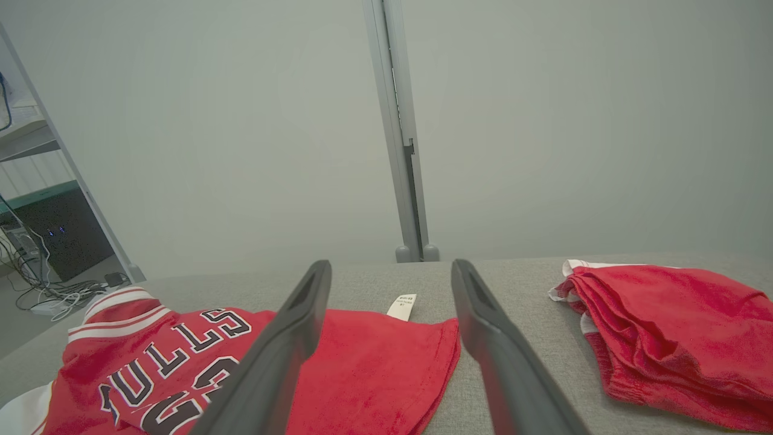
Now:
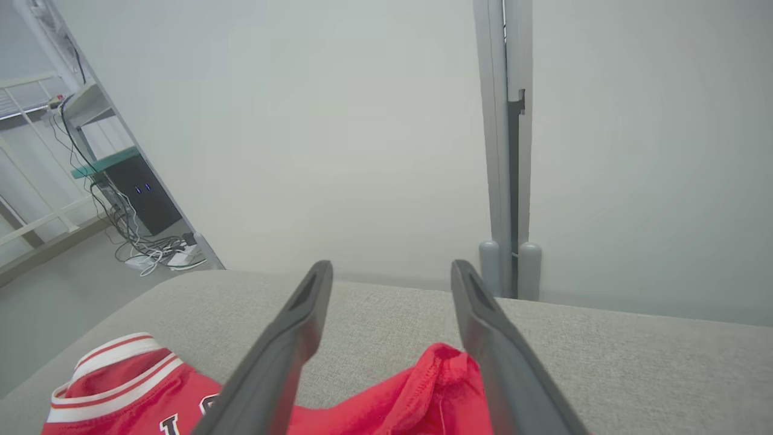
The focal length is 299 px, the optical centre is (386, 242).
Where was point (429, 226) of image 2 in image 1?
[356, 238]
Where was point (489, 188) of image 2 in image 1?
[397, 206]
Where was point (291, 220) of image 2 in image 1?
[235, 243]
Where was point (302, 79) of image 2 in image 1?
[252, 125]
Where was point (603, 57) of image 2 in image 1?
[455, 119]
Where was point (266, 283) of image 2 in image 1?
[226, 273]
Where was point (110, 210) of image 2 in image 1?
[13, 255]
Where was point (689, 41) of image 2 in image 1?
[500, 110]
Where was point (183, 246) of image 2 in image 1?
[104, 287]
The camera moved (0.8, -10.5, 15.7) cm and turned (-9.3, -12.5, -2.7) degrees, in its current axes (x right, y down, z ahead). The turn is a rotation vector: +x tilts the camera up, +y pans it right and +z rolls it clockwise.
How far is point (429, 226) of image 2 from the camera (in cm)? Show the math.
Match in image 1: (356, 238)
Lens distortion: small
With the camera's turn undone = (356, 238) rotated by (9.3, 12.5, 2.7) degrees = (423, 189)
Parallax in y = 189 − 226 = -37 px
Pixels from centre = 189 − 242 = -53 px
Depth = (focal length × move down − pixels from centre × move ahead) / parallax = (299 × (-10.5) − (-53) × 15.7) / (-37) = (-3139.5 − (-832.1)) / (-37) = -2307.4 / (-37) = 62.4 cm
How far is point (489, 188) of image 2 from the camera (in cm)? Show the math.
Match in image 1: (397, 206)
Lens distortion: small
With the camera's turn undone = (397, 206) rotated by (9.3, 12.5, 2.7) degrees = (469, 155)
Parallax in y = 155 − 188 = -33 px
Pixels from centre = 155 − 242 = -87 px
Depth = (focal length × move down − pixels from centre × move ahead) / parallax = (299 × (-10.5) − (-87) × 15.7) / (-33) = (-3139.5 − (-1365.9)) / (-33) = -1773.6 / (-33) = 53.7 cm
